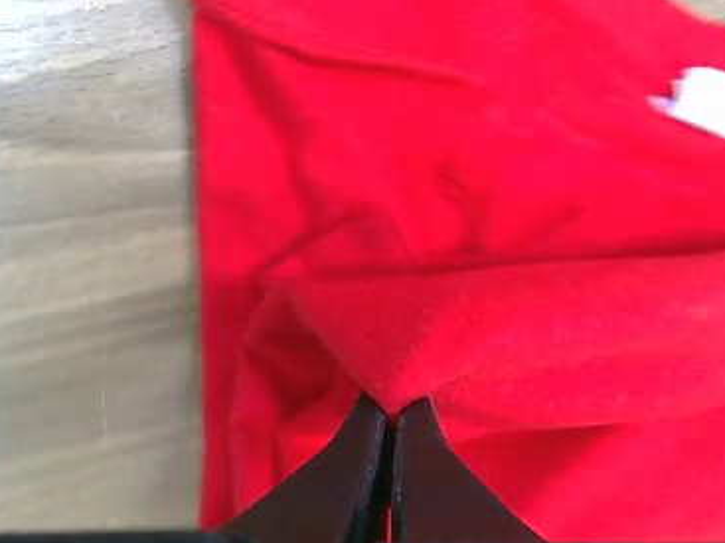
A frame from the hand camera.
closest to cam between pixel x=556, y=72 and pixel x=8, y=356? Tell me briefly. -> That would be pixel x=8, y=356.
Pixel x=8, y=356 is how far from pixel x=524, y=419? Tell me briefly. -> It's about 124 mm.
How far is pixel x=352, y=89 from me, looking through this camera? Tell me briefly. -> I'd estimate 192 mm.
